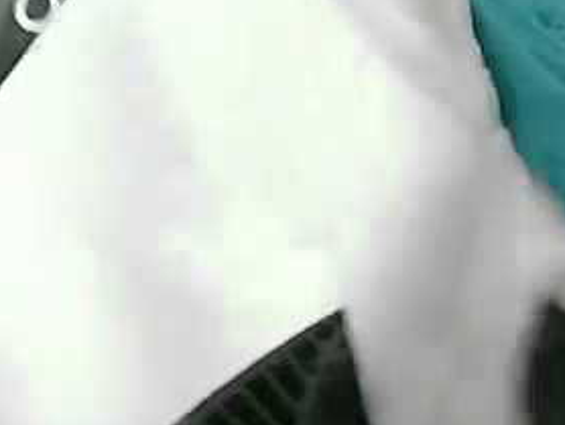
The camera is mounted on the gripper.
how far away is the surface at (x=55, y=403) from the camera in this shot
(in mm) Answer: About 195 millimetres from the camera.
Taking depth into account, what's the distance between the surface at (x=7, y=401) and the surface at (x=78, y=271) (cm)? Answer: Around 3.3 centimetres.
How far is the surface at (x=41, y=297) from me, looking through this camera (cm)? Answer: Approximately 19.4 centimetres.
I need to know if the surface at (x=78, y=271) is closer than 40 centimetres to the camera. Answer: yes
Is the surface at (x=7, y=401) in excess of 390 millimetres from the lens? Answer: no
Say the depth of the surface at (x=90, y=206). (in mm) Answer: The surface at (x=90, y=206) sits about 186 millimetres away.
